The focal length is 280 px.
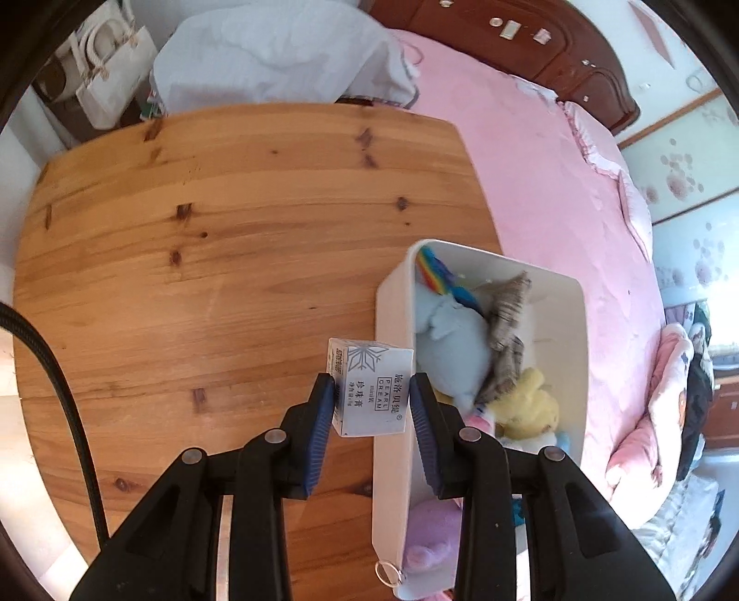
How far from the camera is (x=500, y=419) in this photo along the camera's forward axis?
0.25 metres

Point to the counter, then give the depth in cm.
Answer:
(231, 259), 23.8 cm

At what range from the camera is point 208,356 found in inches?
8.55

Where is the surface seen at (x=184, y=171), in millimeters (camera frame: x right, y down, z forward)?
(-199, -148, 235)

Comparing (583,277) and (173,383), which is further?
(583,277)

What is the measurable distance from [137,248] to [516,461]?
1.066ft

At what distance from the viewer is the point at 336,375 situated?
0.12 m

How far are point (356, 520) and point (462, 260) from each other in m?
0.26

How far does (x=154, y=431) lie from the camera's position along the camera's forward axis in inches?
7.27

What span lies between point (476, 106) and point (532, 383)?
752 mm

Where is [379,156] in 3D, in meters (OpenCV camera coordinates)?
(0.015, -0.184, 0.312)

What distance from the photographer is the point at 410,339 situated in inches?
7.23

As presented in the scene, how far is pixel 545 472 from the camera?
5.7 centimetres

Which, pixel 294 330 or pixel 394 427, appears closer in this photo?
pixel 394 427

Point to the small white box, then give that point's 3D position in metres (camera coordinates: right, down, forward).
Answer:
(370, 387), at (0.001, 0.032, 0.112)

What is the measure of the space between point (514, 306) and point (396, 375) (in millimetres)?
142

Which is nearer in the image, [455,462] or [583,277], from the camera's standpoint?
[455,462]

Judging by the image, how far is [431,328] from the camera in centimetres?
21.6

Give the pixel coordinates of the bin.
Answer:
(391,493)

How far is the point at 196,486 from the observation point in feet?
0.18
